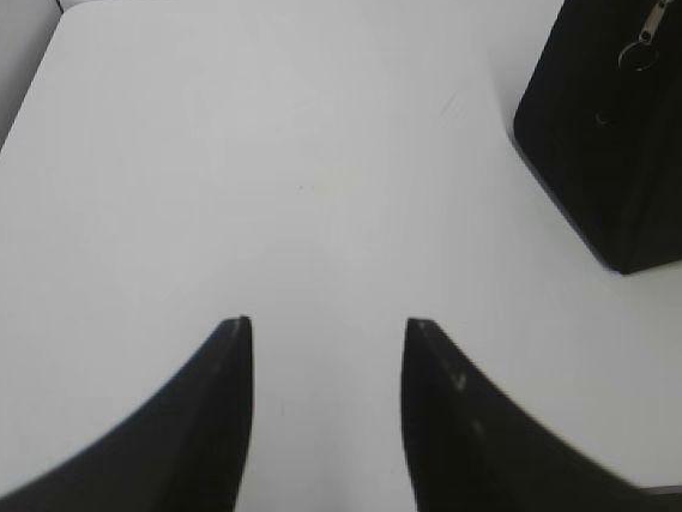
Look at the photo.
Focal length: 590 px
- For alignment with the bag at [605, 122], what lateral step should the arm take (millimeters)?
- 187 mm right
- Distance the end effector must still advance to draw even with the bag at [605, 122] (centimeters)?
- 28.8 cm
